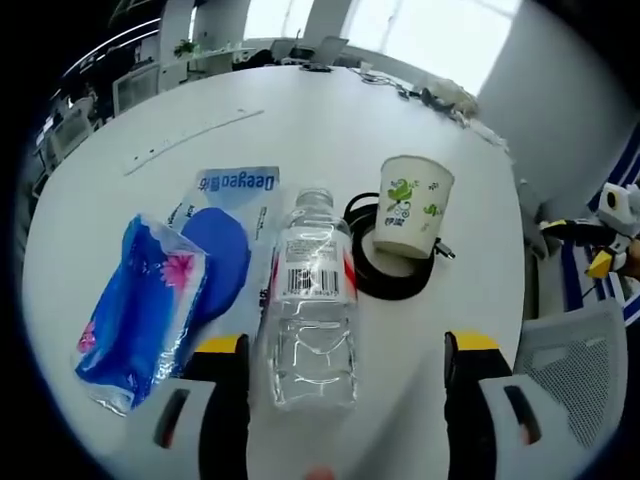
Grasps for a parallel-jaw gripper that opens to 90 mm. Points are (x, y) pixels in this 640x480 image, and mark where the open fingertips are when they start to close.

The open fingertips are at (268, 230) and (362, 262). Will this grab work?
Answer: Yes

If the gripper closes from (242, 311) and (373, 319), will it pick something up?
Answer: Yes

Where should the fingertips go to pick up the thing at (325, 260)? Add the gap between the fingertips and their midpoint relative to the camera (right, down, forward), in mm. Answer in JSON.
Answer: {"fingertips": [[263, 263], [361, 300]], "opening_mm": 76, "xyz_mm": [-21, 26, 148]}

